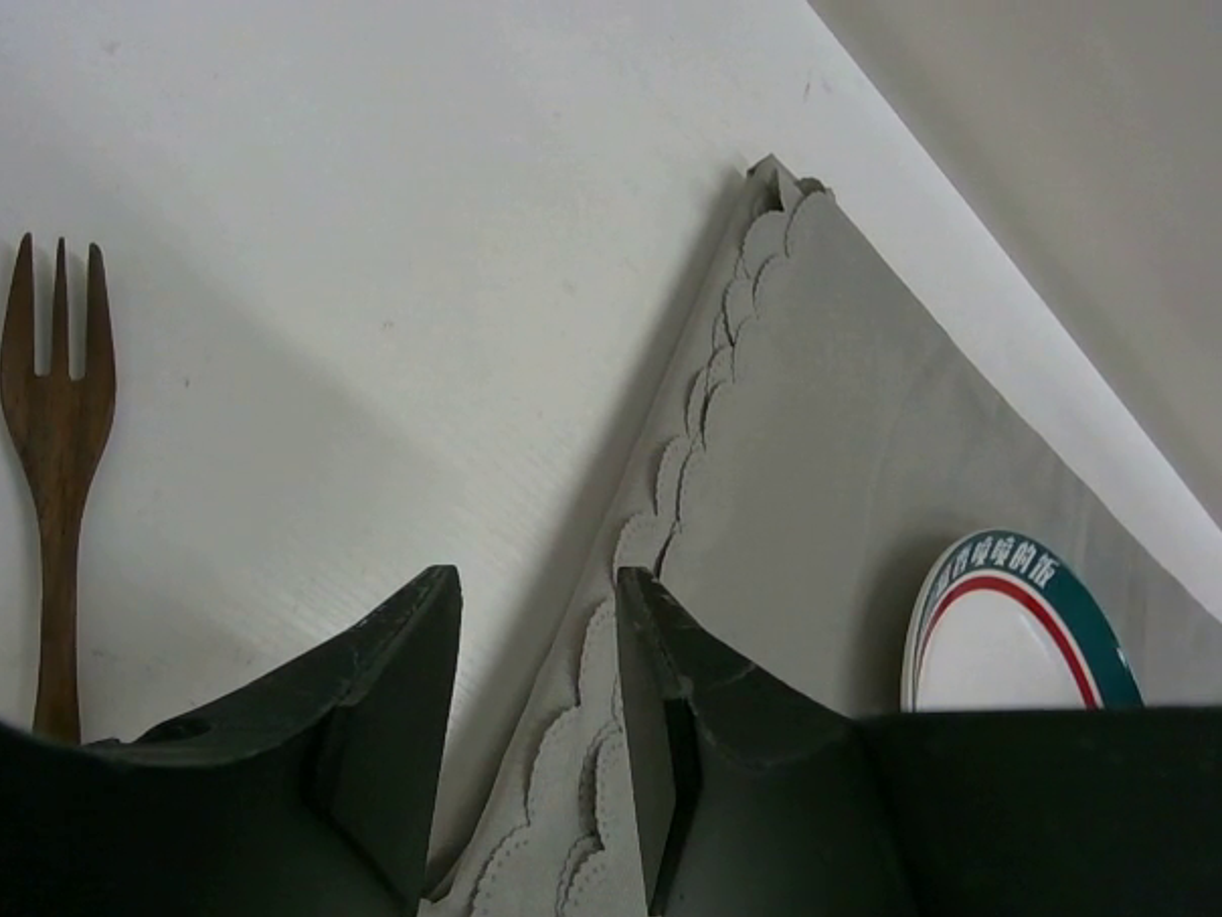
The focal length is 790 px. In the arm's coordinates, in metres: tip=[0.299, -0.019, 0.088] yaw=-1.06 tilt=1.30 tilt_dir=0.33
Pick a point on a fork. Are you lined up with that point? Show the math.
Fork: at (59, 413)
Going straight down, the gripper lands at: (390, 648)
Offset right in the image ≈ -0.086 m
Offset up in the image ≈ 0.046 m
Image right, in the arm's axes = (cos(yaw), sin(yaw)) = (cos(-1.06), sin(-1.06)) = (0.489, -0.872)
Image up, in the arm's axes = (-sin(yaw), cos(yaw)) = (0.872, 0.489)
Move = offset right · image right + offset up · image up = -0.086 · (0.489, -0.872) + 0.046 · (0.872, 0.489) = (-0.002, 0.097) m
New position = tip + move = (0.299, -0.019) + (-0.002, 0.097) = (0.297, 0.078) m
Length of the move = √((-0.002)² + 0.097²) = 0.097 m
Lined up (within 0.02 m)? 0.097 ≥ 0.02, so no
